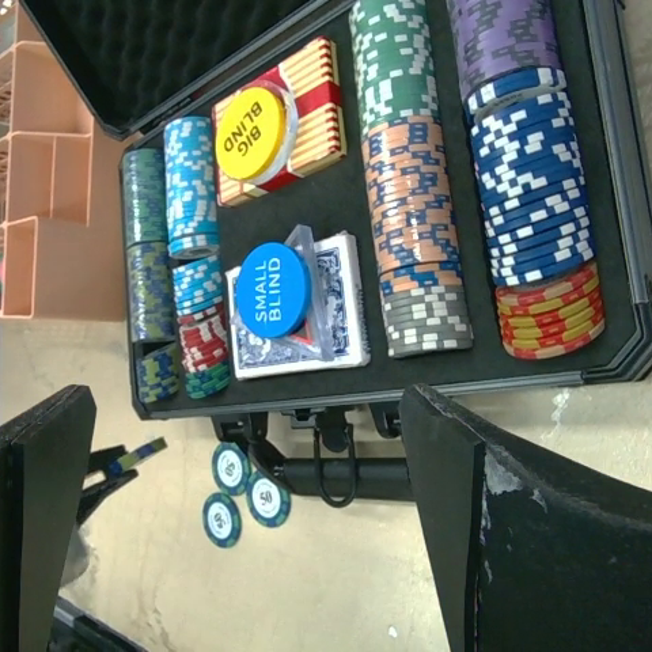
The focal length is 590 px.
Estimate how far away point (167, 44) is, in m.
0.398
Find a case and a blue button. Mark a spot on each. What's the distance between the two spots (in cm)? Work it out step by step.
Case: at (155, 57), depth: about 40.9 cm
Blue button: at (272, 291), depth: about 30.5 cm
Gap across the image: about 18.8 cm
Depth gap = 40.9 - 30.5 = 10.4 cm
Total distance = sqrt(gap across the image^2 + depth gap^2) = sqrt(18.8^2 + 10.4^2) = 21.5 cm
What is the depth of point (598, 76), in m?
0.220
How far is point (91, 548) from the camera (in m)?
0.573
